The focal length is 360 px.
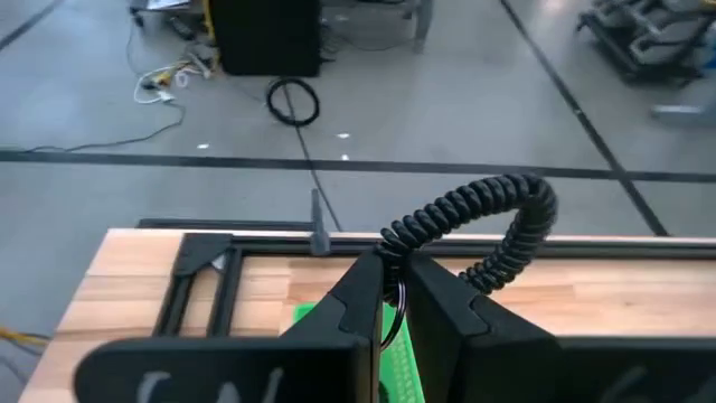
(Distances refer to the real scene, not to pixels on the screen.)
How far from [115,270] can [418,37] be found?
2.544 meters

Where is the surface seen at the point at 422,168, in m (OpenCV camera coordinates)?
(0.311, -0.183, 1.839)

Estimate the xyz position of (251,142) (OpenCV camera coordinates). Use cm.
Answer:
(-56.9, -32.1, 187.8)

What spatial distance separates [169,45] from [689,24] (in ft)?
10.968

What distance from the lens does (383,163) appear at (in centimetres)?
184.5

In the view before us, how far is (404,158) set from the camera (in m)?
1.880

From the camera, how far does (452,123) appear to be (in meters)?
2.101

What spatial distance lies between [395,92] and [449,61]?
0.594 m

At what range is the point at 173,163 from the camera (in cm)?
174.6

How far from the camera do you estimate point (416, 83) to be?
235.0cm

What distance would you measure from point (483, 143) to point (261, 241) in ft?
5.790

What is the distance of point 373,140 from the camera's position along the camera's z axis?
1957 mm

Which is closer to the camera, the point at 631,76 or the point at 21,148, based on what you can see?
the point at 21,148

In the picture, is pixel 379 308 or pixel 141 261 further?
pixel 141 261

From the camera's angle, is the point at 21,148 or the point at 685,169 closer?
the point at 21,148

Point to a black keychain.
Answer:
(476, 228)

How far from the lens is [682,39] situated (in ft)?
7.558

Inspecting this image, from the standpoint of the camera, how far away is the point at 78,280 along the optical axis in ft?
4.347
